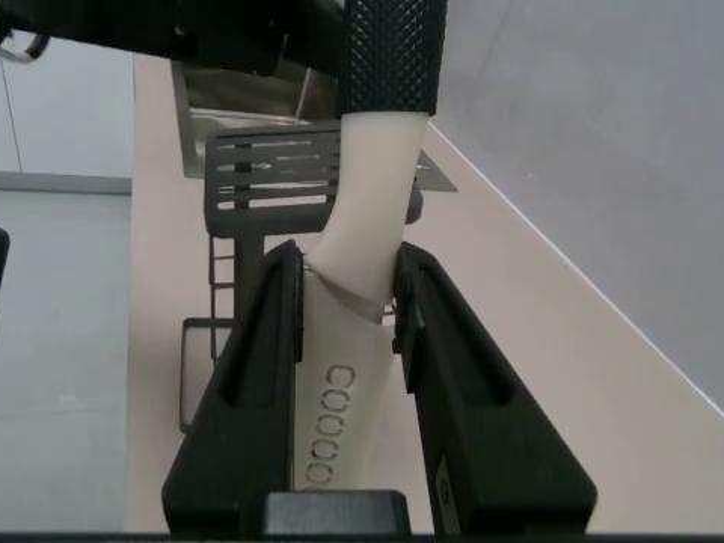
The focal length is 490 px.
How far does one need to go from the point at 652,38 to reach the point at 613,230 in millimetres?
233

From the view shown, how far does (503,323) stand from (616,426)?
4.85 inches

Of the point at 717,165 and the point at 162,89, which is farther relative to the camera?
the point at 162,89

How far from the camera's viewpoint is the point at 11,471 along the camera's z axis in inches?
35.55

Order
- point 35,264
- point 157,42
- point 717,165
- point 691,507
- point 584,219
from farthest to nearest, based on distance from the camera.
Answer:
point 35,264, point 584,219, point 717,165, point 691,507, point 157,42

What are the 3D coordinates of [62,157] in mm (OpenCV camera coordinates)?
(-962, -367, 1494)

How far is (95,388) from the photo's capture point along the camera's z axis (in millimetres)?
1074

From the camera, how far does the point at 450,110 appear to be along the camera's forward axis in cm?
89.5

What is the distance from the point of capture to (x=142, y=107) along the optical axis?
0.704 metres

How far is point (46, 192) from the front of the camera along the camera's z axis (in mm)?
1573

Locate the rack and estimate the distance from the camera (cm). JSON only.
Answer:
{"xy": [264, 166], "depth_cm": 26.2}

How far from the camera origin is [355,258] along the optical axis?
0.353ft

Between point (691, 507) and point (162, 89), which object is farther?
point (162, 89)

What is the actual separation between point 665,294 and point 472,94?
1.729 ft

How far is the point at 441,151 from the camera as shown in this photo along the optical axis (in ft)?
2.395

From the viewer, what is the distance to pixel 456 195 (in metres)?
0.647

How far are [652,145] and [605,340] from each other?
285 millimetres

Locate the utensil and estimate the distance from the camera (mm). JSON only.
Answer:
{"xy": [371, 196], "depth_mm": 105}

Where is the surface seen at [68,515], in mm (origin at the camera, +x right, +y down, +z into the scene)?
(-545, 455, 865)
